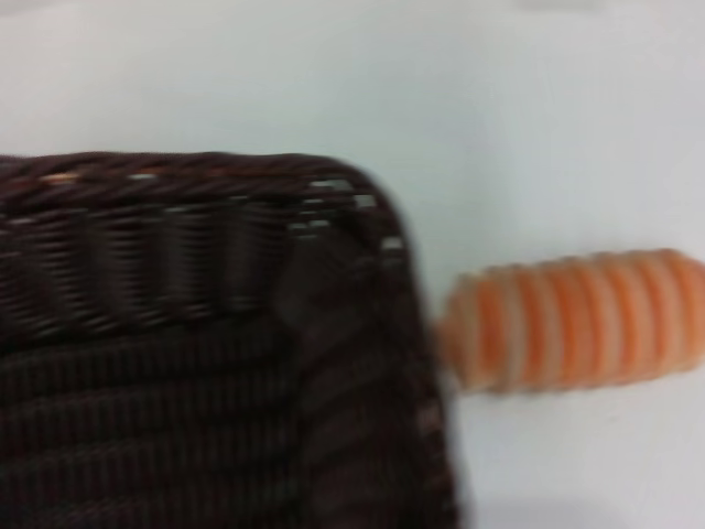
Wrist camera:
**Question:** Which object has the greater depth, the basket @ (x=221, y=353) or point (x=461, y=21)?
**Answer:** point (x=461, y=21)

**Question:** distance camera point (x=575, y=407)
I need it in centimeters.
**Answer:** 35.7 centimeters

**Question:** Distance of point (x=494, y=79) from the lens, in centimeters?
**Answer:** 39.7 centimeters

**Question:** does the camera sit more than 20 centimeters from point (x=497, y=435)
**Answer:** yes

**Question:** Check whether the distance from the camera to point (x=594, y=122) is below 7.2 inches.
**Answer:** no

